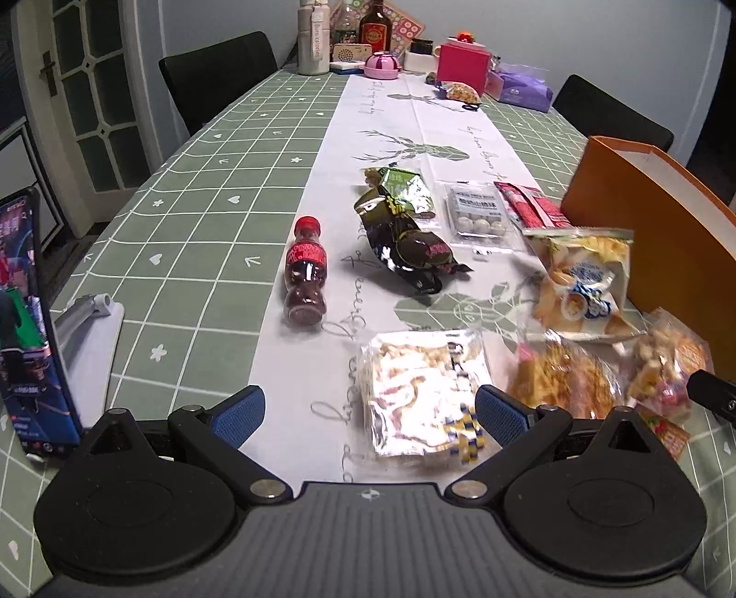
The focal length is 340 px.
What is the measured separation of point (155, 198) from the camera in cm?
32.8

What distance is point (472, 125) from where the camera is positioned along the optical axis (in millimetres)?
530

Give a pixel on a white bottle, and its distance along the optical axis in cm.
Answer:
(314, 36), 62.5 cm

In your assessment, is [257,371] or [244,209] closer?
[257,371]

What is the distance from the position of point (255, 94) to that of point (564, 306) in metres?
0.69

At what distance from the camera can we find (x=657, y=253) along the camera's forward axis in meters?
0.23

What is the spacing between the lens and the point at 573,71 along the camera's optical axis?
79.2 cm

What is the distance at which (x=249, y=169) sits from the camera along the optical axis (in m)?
0.37

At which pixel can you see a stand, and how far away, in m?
(101, 349), 0.192 m

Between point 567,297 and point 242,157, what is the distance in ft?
1.31

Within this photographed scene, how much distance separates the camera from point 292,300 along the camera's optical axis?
21.7 cm

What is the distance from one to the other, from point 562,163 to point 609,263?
1.157 ft

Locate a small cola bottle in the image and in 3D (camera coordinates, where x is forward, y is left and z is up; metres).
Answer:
[305,272], at (0.230, 0.044, 0.024)

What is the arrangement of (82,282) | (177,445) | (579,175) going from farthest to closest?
(579,175)
(82,282)
(177,445)

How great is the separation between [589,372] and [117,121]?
5.642 feet

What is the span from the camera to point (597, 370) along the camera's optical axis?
0.19 metres

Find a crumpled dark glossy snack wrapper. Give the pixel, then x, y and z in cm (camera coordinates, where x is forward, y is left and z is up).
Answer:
[405, 239], at (25.0, -2.6, 5.0)

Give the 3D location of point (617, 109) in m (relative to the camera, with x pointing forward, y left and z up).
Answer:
(0.595, -0.628, 0.505)

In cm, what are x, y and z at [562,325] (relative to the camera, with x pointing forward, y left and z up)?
(22.7, -14.2, -1.4)

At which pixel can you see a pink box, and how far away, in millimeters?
(462, 64), 630 millimeters

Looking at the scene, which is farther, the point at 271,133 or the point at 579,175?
the point at 271,133

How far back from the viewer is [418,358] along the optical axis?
19.8 centimetres

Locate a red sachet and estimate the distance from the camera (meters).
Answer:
(531, 204), 0.330 meters
